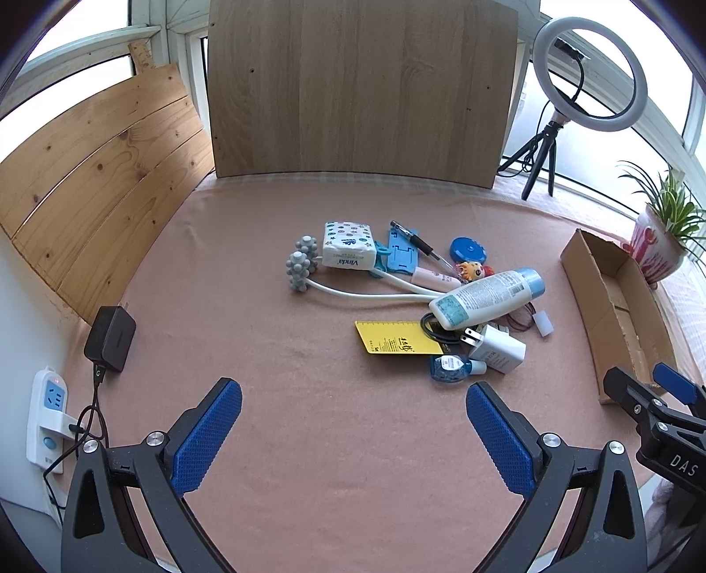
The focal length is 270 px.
Q: At what distance from the camera does the surface at (558, 171) appear?
A. 252mm B. 794mm C. 370mm D. 542mm
A: D
Q: From the camera's point of view, is the surface at (352, 248) or the surface at (348, 172) farther away?
A. the surface at (352, 248) B. the surface at (348, 172)
A: B
Q: If you measured straight from the surface at (376, 495) to the surface at (352, 248) with a ruler, what would you get?
A. 30mm B. 223mm C. 59mm D. 114mm
A: B
Q: So how far is the surface at (495, 109) from the surface at (348, 172)?
A. 141mm B. 65mm C. 307mm D. 30mm
A: C
Q: Could you tell me how far apart the surface at (364, 71) and the surface at (558, 171) really are?
A. 962mm B. 602mm
A: B
Q: Guess how far the surface at (495, 109) is from the lens.
A. 78mm B. 353mm C. 36mm D. 166mm
A: B
